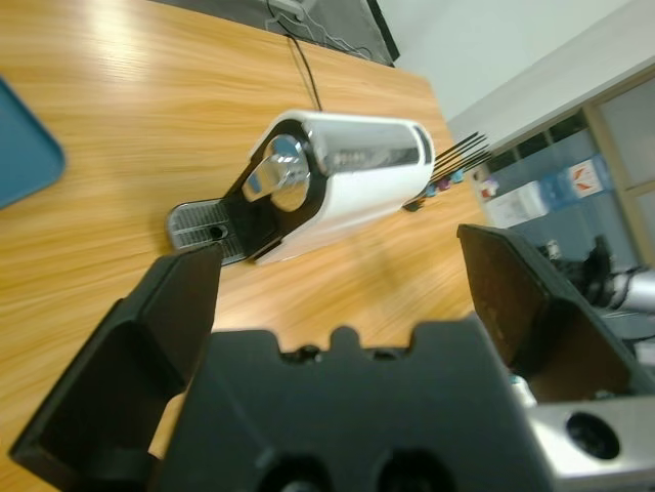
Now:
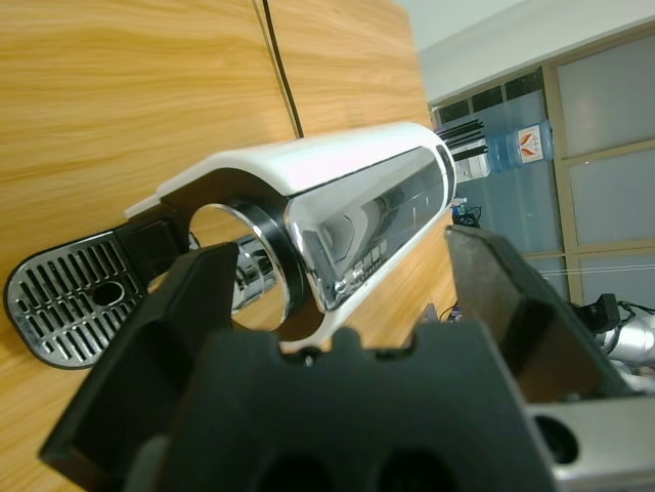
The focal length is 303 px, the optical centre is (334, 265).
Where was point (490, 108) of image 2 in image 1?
[537, 152]
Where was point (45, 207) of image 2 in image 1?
[186, 187]
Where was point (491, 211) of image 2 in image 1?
[556, 248]
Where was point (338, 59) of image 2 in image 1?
[366, 114]
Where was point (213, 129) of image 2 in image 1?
hidden
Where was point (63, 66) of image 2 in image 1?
[198, 118]
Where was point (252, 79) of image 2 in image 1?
hidden
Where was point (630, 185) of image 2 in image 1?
out of view
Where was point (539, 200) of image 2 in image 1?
[611, 234]
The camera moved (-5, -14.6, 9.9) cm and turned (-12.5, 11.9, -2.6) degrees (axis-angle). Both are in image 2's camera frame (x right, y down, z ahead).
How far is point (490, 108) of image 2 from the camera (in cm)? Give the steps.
Same point in image 1: (537, 152)
Lens distortion: small
Corrected for the turn = (537, 152) rotated by (12.5, -11.9, 2.6) degrees = (477, 96)
Disparity in x = 477 - 490 = -13 px
Pixels from centre = 477 - 334 = 143 px
Depth = (focal length * move right - pixels from centre * move ahead) / disparity = (303 * (-5) - 143 * 9.9) / (-13) = (-1515 - 1415.7) / (-13) = -2930.7 / (-13) = 225.4 cm
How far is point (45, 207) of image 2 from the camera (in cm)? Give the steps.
Same point in image 1: (186, 187)
Lens distortion: small
Corrected for the turn = (186, 187) rotated by (12.5, -11.9, 2.6) degrees = (84, 82)
Disparity in y = 82 - 207 = -125 px
Pixels from centre = 82 - 265 = -183 px
Depth = (focal length * move down - pixels from centre * move ahead) / disparity = (303 * (-14.6) - (-183) * 9.9) / (-125) = (-4423.8 - (-1811.7)) / (-125) = -2612.1 / (-125) = 20.9 cm
